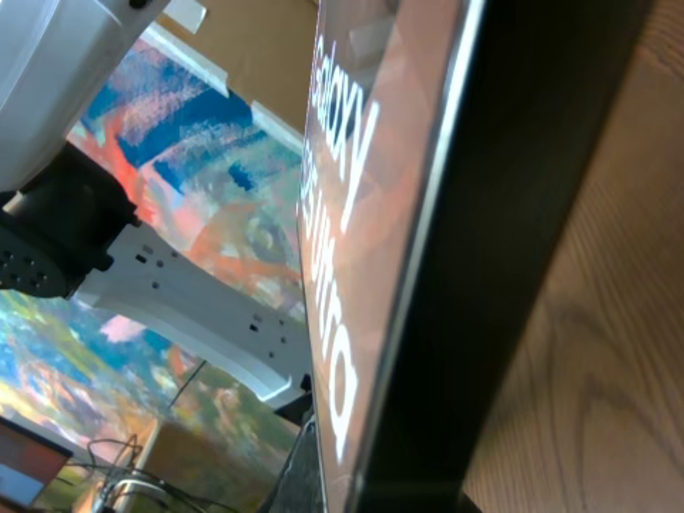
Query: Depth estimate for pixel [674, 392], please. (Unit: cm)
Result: 31.3 centimeters
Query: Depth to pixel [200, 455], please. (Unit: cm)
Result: 160.5 centimeters
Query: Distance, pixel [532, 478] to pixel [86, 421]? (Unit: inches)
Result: 63.8 inches
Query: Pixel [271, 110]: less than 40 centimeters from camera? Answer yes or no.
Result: no
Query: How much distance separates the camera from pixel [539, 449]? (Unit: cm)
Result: 37.2 centimeters
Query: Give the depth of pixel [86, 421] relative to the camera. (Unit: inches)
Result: 61.6 inches
